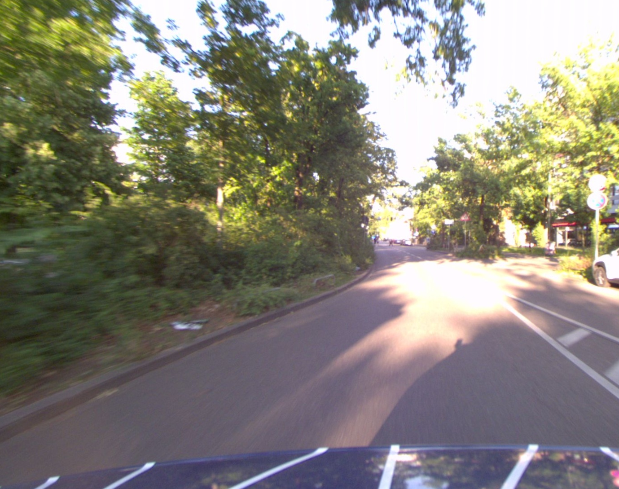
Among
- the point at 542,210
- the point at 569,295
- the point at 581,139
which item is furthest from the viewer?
the point at 542,210

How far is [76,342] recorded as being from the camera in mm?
5618

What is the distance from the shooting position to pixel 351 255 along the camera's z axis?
60.1 feet

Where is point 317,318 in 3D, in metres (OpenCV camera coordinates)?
(0.25, 1.55, 8.80)

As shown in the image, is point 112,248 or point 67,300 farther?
point 112,248

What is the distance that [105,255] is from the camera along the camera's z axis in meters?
8.10

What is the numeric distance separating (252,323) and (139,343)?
2018mm

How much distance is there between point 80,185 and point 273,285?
12.0 m

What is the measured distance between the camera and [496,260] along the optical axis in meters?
25.1

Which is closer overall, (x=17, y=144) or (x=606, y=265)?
(x=606, y=265)

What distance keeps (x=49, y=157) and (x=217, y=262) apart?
10.4 meters

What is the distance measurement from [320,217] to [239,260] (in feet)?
23.3

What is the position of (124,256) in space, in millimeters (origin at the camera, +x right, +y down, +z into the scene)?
(-3120, 207, 8096)

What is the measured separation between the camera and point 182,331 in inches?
288

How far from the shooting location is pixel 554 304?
8.85 metres

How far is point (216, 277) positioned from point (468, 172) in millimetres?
22391

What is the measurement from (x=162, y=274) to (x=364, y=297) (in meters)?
5.35

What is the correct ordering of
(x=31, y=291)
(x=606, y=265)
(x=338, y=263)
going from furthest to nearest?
(x=338, y=263) > (x=606, y=265) > (x=31, y=291)

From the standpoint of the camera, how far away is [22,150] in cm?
1729

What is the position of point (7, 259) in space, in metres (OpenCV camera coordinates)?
(-2.78, 0.14, 4.64)

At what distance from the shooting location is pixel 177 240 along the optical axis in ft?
27.2

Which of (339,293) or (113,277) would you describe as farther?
(339,293)

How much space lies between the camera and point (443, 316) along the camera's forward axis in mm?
8115
